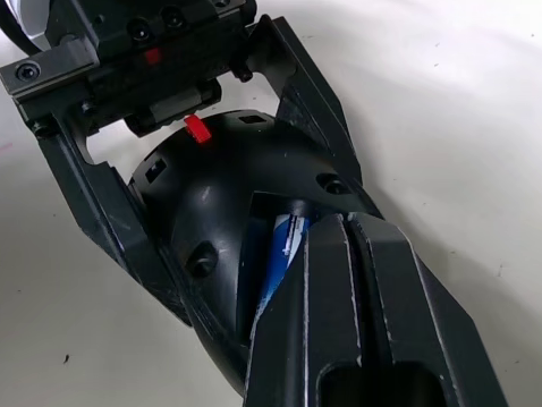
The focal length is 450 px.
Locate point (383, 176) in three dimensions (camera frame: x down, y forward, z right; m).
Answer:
(-0.009, 0.150, 0.038)

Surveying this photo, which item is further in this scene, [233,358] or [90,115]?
[90,115]

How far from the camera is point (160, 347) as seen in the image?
12.0 centimetres

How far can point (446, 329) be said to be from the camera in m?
0.062

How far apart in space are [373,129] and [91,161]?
0.099m

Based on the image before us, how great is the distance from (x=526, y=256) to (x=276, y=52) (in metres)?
0.101

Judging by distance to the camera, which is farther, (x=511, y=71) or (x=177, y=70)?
(x=511, y=71)

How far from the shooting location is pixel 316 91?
0.142 meters

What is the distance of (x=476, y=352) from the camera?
0.197 ft

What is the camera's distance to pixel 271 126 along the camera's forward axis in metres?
0.140

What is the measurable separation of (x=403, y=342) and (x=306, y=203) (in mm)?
60

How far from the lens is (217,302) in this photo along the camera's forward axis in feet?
0.354

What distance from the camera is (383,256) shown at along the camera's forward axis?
0.240 feet

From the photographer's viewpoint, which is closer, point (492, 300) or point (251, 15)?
point (492, 300)

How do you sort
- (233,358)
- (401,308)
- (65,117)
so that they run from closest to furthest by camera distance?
1. (401,308)
2. (233,358)
3. (65,117)

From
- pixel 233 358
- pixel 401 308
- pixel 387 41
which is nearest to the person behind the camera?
pixel 401 308

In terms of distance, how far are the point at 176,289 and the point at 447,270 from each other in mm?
75

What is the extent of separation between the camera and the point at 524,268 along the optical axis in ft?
0.389

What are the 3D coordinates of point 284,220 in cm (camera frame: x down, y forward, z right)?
(0.4, 11.5, 0.3)

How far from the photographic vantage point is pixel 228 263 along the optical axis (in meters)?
0.108

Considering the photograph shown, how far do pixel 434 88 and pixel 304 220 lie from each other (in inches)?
3.98

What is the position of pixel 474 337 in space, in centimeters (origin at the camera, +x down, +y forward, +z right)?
(1.9, 6.2, 2.9)

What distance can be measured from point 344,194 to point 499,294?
50 millimetres
